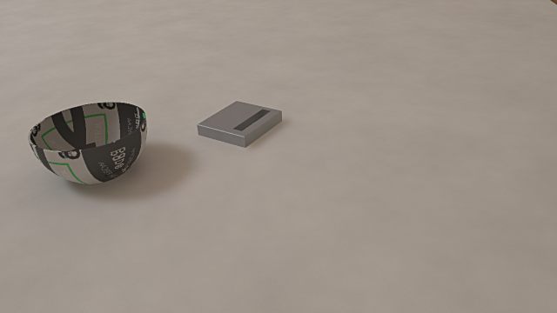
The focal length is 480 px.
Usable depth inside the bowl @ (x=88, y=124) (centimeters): 3.6 cm
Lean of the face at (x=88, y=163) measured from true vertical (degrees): 12 degrees
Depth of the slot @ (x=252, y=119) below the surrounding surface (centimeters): 0.7 cm
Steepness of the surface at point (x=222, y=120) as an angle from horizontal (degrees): 0 degrees
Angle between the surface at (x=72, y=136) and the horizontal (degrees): 63 degrees
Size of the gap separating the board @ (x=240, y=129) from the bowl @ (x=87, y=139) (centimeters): 5.1 cm
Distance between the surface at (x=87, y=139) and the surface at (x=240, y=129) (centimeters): 13.4 cm
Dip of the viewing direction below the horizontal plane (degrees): 30 degrees
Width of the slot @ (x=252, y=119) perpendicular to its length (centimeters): 1.0 cm
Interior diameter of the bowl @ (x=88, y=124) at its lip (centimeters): 8.6 cm
